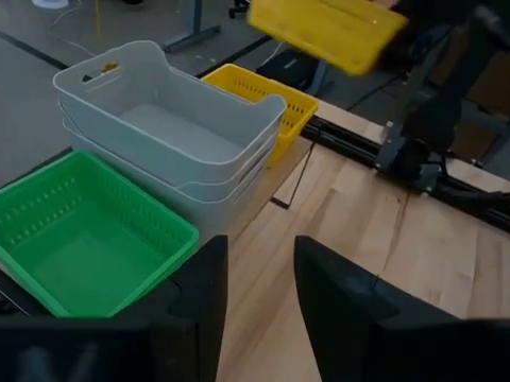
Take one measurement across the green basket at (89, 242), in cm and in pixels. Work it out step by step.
Physical size ≈ 11.6 cm
Edge pixels: (22, 284), (131, 183)
Size in pixels = √((131 − 22)² + (284 − 183)²) = 149 px
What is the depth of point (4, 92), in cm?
218.8
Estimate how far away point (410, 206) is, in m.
0.677
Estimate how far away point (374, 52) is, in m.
0.326
